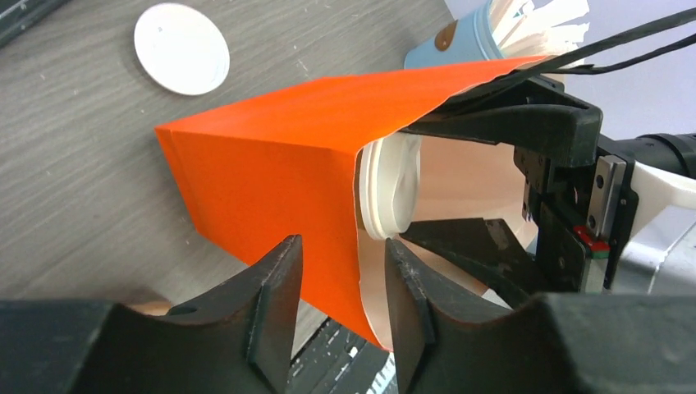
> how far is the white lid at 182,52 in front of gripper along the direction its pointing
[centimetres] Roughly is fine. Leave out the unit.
28
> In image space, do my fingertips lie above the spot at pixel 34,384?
yes
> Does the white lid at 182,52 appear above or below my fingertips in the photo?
above
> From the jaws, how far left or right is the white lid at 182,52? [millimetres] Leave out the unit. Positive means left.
+172
